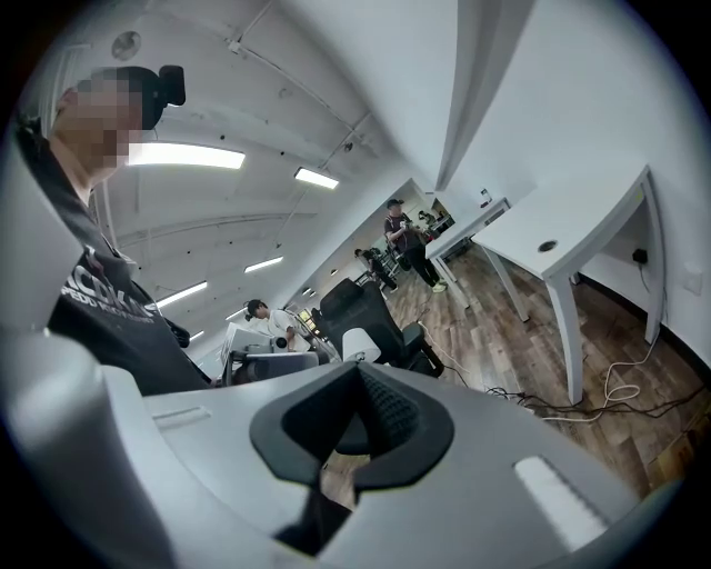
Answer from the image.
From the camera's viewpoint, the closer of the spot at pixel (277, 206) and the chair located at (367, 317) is the chair located at (367, 317).
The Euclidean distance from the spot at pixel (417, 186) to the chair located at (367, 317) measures 417 cm.
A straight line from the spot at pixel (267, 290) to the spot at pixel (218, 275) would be 210 cm long.
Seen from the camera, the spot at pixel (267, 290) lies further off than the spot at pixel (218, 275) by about 197 cm.
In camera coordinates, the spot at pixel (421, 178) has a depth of 356 cm.
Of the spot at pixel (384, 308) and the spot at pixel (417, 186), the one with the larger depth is the spot at pixel (417, 186).
